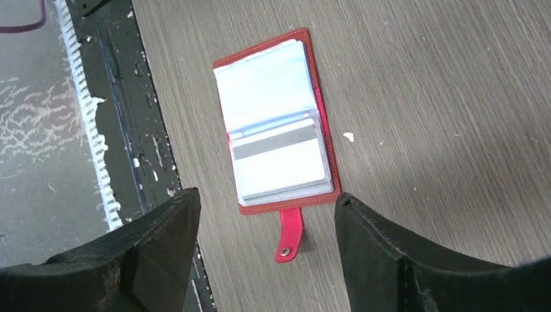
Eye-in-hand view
camera-to-point at [162, 274] distance ... 4 inches
estimated depth of the point at [418, 167] ... 11 inches
the point at [181, 247] range from camera ... 5 inches
lens-to-point at [33, 111] distance ... 19 inches
closest to lens, the point at [275, 198] or the point at [47, 137] ... the point at [275, 198]
the point at [246, 136] depth estimate ... 13 inches
